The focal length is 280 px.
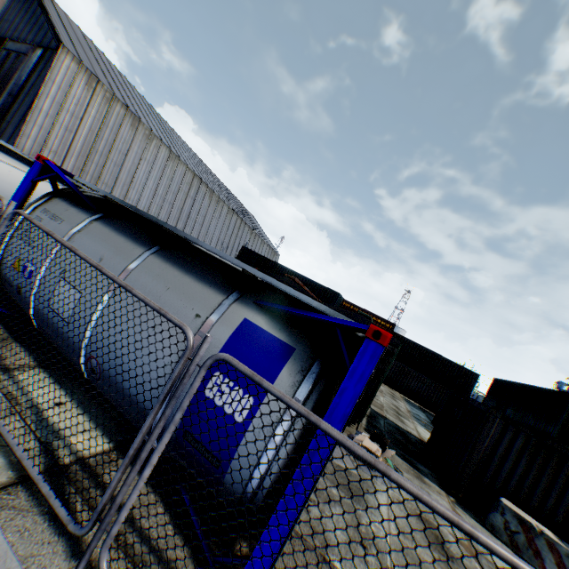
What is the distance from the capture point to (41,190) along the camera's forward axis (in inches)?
428

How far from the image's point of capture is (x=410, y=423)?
17156 mm

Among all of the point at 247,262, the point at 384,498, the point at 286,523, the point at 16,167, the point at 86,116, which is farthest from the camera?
the point at 247,262

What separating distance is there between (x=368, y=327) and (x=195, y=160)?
45.3 metres

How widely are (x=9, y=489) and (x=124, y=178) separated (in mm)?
30008

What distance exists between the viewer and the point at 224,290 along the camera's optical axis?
3809 mm

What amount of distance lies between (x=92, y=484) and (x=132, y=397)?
93 cm

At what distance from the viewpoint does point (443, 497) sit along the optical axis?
8.38 m

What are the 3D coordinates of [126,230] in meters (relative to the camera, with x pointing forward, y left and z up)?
(4.67, 2.59, 0.88)

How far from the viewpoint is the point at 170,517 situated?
327 cm

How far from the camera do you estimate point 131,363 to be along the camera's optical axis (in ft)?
12.0

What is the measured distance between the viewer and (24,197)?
17.4 feet

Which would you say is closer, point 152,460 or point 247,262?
point 152,460

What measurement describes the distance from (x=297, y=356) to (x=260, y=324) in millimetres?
587

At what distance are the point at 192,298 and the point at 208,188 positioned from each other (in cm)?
3788

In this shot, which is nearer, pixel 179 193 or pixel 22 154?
pixel 22 154

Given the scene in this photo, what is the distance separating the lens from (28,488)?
2.78 meters

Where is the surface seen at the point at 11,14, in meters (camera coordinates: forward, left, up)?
(25.55, 24.55, 24.23)

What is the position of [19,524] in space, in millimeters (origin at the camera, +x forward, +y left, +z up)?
(2471, 2305, -2089)

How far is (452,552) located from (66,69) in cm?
3287

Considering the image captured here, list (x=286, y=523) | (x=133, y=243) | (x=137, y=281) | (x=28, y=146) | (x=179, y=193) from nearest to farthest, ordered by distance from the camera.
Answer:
1. (x=286, y=523)
2. (x=137, y=281)
3. (x=133, y=243)
4. (x=28, y=146)
5. (x=179, y=193)

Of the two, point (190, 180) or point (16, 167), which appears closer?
point (16, 167)

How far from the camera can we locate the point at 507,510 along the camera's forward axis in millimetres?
7773
